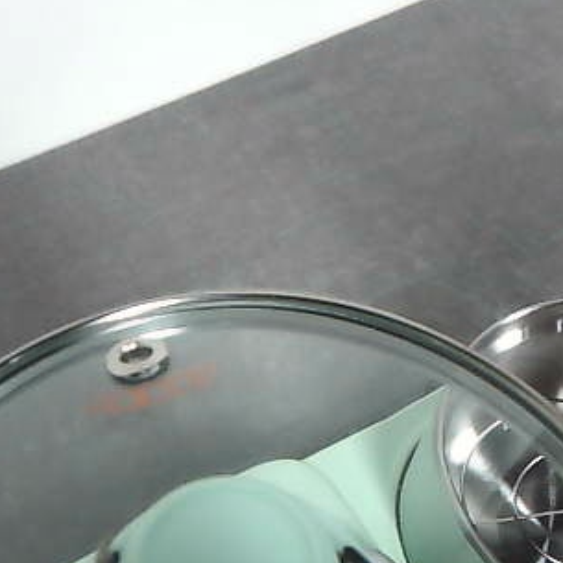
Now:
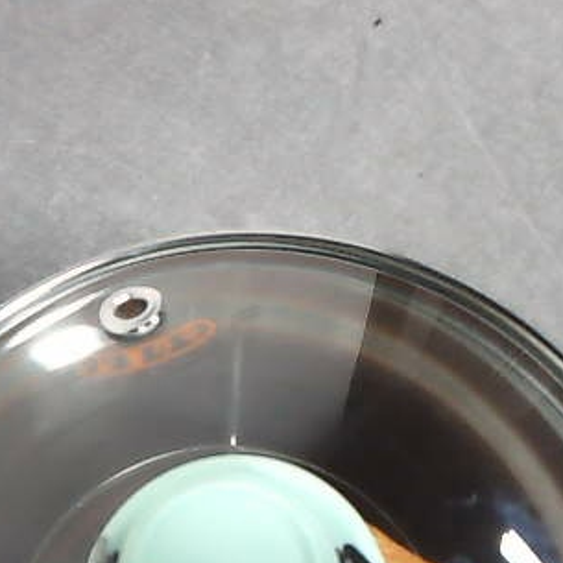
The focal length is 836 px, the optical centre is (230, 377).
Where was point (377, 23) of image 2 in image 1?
out of view
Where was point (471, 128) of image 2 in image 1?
out of view
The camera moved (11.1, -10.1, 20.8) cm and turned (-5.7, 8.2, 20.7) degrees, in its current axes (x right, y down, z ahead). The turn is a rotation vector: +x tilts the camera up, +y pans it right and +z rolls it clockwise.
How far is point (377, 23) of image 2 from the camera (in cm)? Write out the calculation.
In image 1: out of view, so can't triangulate
Estimated depth ≈ 40.4 cm
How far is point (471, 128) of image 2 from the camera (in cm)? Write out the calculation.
In image 1: out of view, so can't triangulate
Estimated depth ≈ 37.6 cm
